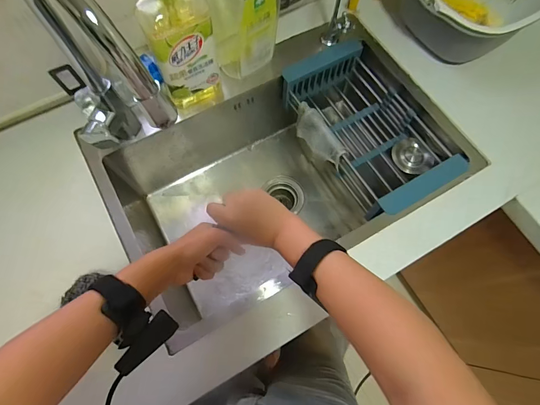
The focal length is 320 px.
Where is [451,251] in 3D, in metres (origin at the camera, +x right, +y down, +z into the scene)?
(0.559, 0.151, 0.997)

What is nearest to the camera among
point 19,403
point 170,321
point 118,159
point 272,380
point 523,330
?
point 19,403

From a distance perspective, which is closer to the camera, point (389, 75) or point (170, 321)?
point (170, 321)

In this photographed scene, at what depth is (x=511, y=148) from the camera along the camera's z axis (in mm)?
741

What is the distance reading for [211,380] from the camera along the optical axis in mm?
475

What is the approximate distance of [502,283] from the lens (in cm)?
82.3

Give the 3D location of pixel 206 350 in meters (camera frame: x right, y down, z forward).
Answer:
(-0.095, 0.223, 0.487)

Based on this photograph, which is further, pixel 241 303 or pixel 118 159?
pixel 118 159

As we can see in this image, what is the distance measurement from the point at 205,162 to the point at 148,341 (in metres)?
0.492

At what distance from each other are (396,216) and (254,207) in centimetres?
28.6

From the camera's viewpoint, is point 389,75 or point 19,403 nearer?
point 19,403

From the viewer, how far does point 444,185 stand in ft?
1.871

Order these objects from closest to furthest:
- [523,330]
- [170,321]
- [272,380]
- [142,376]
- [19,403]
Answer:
1. [19,403]
2. [170,321]
3. [142,376]
4. [272,380]
5. [523,330]

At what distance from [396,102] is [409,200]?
0.234 m

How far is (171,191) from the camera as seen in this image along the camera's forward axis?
77.1 cm

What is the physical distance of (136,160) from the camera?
0.656 m

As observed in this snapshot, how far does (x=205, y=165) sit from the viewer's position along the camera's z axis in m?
0.775

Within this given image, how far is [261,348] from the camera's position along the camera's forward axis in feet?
1.604

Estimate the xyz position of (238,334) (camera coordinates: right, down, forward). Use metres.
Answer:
(-0.047, 0.201, 0.493)

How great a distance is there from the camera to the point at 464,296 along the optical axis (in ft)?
3.420

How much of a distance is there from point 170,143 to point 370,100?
451 mm

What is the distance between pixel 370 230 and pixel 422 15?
18.43 inches
